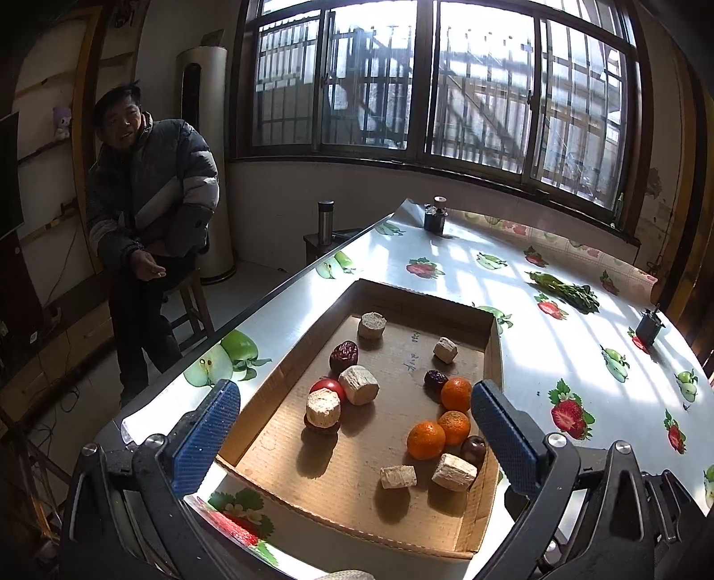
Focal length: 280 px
(1) Estimate depth: the cardboard tray seen at column 494, row 357.
Solution: 284 millimeters
(2) Tell me if the point at column 414, row 78 is farther away than the point at column 390, row 271.
Solution: yes
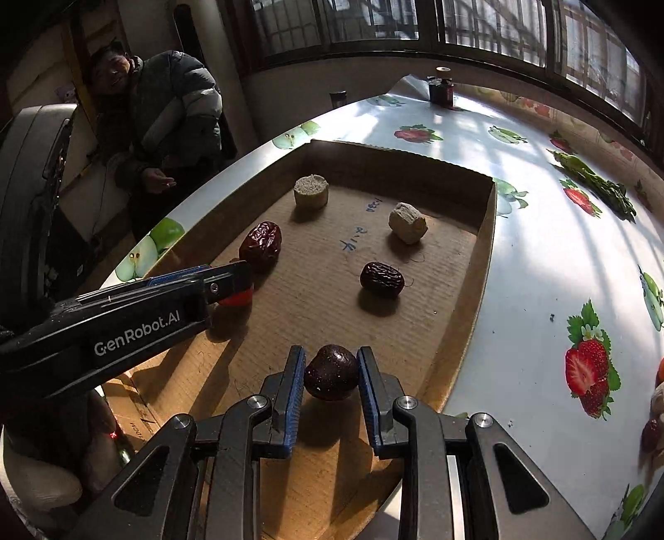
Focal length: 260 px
(3) Estimate depth: the dark fruit seen at column 331, row 377.
Solution: 104 millimeters
(4) Tell me if the point at column 335, row 423 is farther away than the point at column 257, row 246.
Solution: no
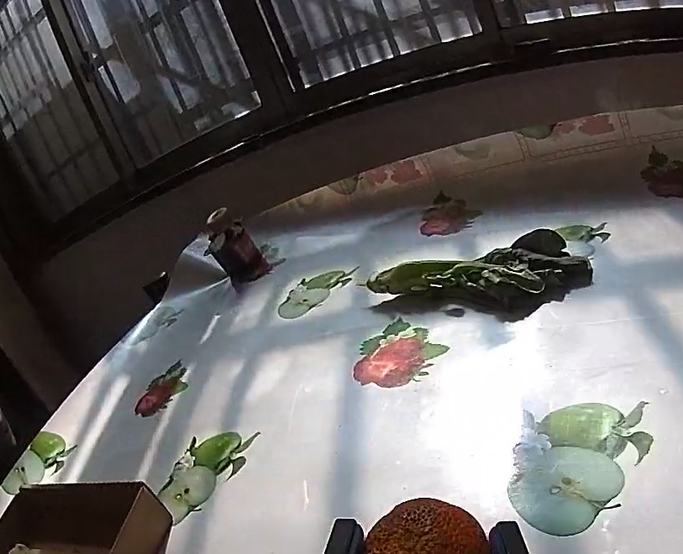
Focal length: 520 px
(5) Estimate depth: the point at column 410, row 48.
Solution: 1306 millimeters
(6) Tell me if the point at column 288, row 175 is farther away than the point at column 517, row 426.
Solution: yes
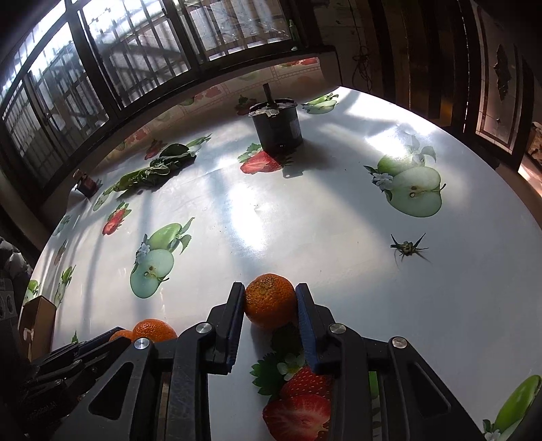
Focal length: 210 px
(7) Estimate depth: the point at column 352, row 211.
Solution: 163 millimeters
(8) Tell me if the lone mandarin seen at column 270, row 301 is farther away than the dark cup seen at column 276, row 125.
Solution: no
